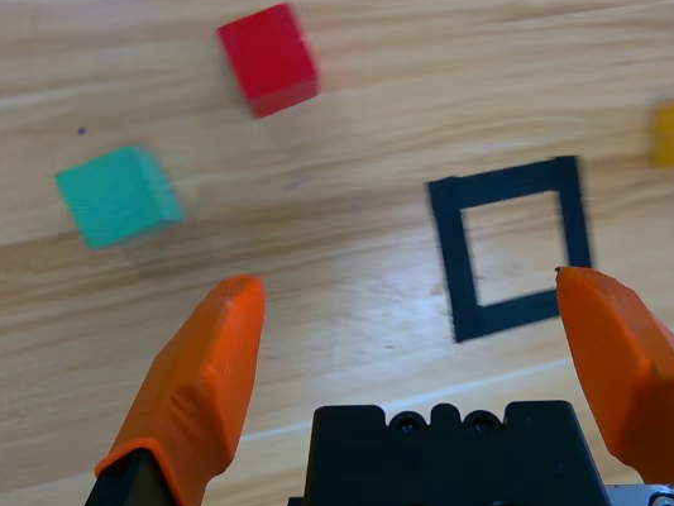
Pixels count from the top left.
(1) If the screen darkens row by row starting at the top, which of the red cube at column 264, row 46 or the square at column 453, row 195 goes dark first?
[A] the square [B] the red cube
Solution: [B] the red cube
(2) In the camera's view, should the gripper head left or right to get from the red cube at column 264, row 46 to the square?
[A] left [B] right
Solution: [B] right
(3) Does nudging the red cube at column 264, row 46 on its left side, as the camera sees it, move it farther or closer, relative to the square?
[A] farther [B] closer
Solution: [B] closer
